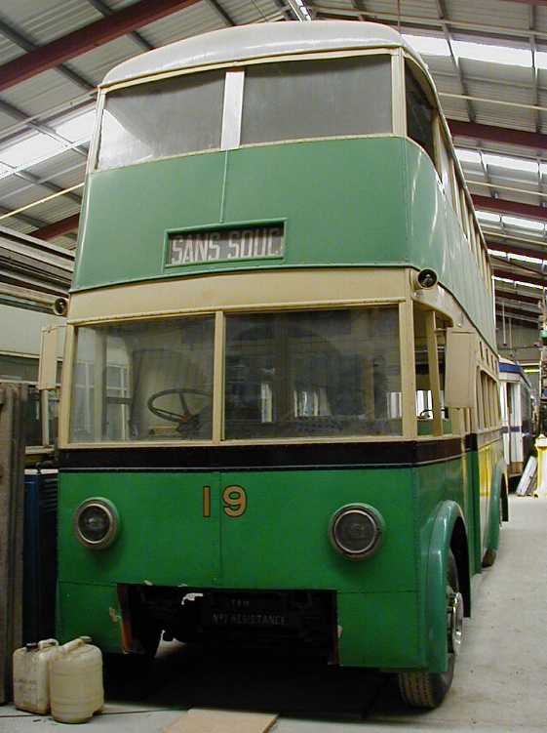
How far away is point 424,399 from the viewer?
4.99m

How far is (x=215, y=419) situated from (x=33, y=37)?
34.5ft

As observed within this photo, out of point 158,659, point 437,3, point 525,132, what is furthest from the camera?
point 525,132

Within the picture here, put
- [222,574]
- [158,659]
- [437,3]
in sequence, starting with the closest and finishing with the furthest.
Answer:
[222,574]
[158,659]
[437,3]

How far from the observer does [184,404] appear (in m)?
4.39

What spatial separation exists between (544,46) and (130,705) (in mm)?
11602

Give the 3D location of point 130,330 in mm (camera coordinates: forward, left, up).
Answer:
(4578, 834, 210)

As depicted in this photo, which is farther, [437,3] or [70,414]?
[437,3]

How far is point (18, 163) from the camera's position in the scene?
15.6 m

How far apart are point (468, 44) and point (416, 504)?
11279 mm

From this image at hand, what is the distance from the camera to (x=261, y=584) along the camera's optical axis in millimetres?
4090

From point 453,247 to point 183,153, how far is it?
217 centimetres

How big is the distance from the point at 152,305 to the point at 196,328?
31 cm

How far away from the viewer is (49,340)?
15.9ft

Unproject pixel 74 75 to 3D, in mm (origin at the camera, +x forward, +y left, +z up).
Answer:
(13781, 3485, 5090)

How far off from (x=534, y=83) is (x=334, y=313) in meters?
11.1

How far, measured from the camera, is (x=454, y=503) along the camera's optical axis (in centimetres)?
481

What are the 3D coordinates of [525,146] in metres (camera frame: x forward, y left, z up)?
(15.97, -5.11, 4.45)

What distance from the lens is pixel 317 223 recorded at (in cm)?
438

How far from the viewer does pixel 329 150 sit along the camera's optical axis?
177 inches

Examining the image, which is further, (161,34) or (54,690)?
(161,34)

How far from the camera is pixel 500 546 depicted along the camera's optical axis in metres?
10.5

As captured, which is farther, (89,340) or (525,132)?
(525,132)
